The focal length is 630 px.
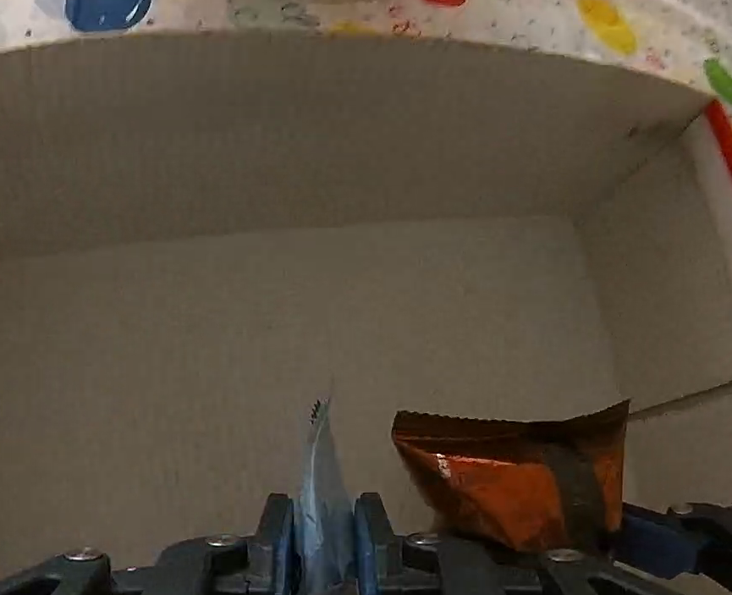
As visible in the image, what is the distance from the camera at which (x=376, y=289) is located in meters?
0.258

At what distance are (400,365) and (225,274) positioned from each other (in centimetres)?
7.7

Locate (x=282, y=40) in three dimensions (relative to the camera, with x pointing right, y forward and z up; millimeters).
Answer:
(-21, 158, 69)

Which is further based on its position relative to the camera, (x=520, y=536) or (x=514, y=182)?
(x=514, y=182)

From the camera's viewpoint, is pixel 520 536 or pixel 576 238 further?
pixel 576 238

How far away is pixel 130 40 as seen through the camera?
14.3 centimetres

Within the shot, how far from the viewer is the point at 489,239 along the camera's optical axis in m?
0.282

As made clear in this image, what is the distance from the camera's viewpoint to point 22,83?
0.141 meters

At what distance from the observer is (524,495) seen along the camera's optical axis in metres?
0.165

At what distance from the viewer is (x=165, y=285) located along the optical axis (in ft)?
0.766

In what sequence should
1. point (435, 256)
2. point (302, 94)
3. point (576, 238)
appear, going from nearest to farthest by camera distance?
point (302, 94) < point (435, 256) < point (576, 238)

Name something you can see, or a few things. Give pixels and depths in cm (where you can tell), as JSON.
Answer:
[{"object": "open cardboard box", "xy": [244, 134], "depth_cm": 19.0}, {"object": "thin blue-grey packet", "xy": [321, 482]}, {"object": "Oreo packet", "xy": [506, 482], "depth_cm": 16.6}]

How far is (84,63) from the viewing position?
0.471 ft

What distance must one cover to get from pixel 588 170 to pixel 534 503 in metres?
0.150

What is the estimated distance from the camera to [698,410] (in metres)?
0.228

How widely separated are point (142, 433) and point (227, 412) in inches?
1.26

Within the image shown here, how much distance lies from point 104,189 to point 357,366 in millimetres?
115

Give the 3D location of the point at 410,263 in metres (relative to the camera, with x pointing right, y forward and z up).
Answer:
(0.018, 0.266, 0.014)
